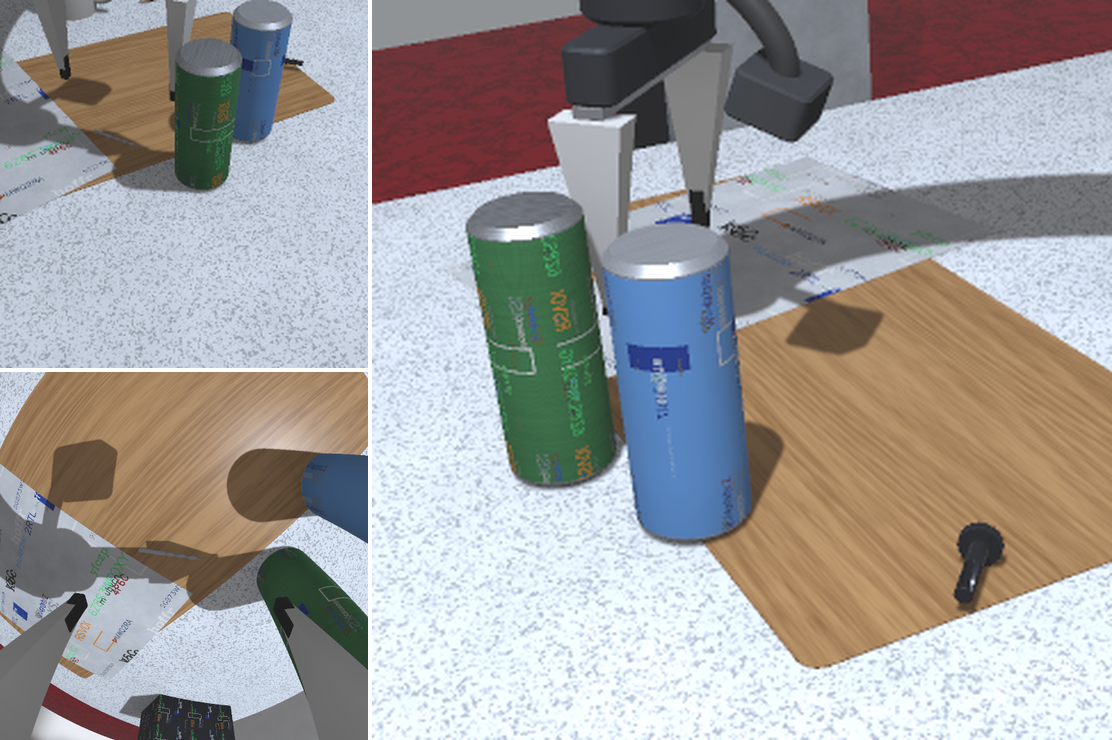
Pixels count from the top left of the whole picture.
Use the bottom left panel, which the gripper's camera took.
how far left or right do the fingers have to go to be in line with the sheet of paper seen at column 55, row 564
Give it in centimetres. Left 12.3 centimeters
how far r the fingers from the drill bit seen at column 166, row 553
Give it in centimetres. 6.5 centimeters
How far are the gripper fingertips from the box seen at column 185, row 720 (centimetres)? 26.0 centimeters
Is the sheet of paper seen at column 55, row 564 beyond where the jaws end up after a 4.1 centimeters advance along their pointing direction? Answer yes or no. Yes
